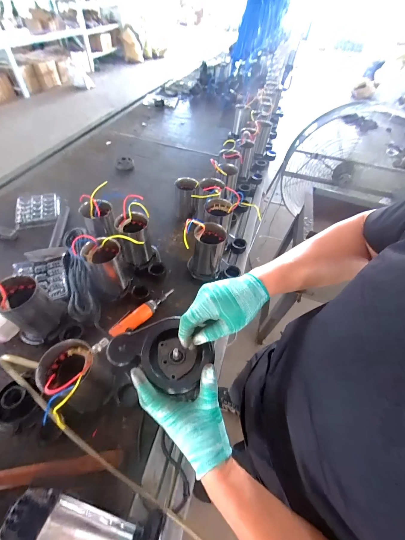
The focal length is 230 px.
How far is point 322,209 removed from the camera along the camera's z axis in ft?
3.886

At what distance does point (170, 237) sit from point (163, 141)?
2.379 ft

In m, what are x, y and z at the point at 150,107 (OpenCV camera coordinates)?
(-0.348, -1.097, 1.561)

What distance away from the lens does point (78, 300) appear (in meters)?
0.613

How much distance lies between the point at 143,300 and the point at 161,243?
23.4 centimetres

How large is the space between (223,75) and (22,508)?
6.910 feet

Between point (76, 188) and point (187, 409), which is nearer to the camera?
point (187, 409)

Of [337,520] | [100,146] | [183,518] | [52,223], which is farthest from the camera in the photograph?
[100,146]

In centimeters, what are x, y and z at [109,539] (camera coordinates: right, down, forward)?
(-14.3, 41.5, 35.6)

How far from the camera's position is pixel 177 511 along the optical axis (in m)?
0.421

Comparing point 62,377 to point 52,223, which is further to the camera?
point 52,223

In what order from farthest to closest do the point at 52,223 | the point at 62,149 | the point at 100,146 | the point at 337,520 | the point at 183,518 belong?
1. the point at 100,146
2. the point at 62,149
3. the point at 52,223
4. the point at 183,518
5. the point at 337,520

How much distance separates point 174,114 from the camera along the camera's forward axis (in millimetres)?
1579

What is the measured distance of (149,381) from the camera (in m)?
0.341

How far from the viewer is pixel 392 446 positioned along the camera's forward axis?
185 mm

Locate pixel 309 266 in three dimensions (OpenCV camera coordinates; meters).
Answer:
(0.181, -0.005, 0.392)

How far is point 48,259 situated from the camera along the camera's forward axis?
0.716m

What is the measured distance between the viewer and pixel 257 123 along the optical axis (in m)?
1.089

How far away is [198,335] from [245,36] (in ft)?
6.994

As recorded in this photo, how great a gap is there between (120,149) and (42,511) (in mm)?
1372

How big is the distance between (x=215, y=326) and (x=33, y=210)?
0.876 m

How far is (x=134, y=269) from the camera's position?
0.704 meters

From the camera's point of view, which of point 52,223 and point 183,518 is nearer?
point 183,518
